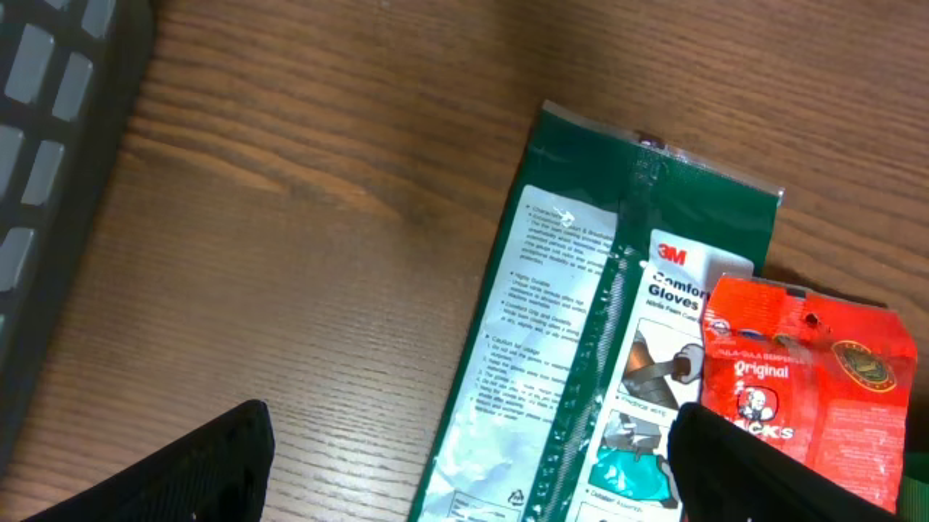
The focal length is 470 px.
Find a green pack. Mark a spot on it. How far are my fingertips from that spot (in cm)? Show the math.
Where the fingertips would meet: at (459, 427), depth ≈ 9.5 cm
Green pack: at (630, 222), depth ≈ 24.5 cm
Forward = object depth - fingertip depth = 24.5 - 9.5 = 15.0 cm
Right of the fingertips ≈ 8.8 cm
Down from the fingertips ≈ -5.4 cm
Distance = sqrt(forward^2 + right^2 + down^2) = sqrt(15.0^2 + 8.8^2 + (-5.4)^2) = 18.2 cm
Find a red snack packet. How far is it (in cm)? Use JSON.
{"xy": [810, 353], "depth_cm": 22.7}
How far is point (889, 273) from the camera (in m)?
0.26
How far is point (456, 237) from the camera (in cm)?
24.9
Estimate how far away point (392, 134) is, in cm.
24.9
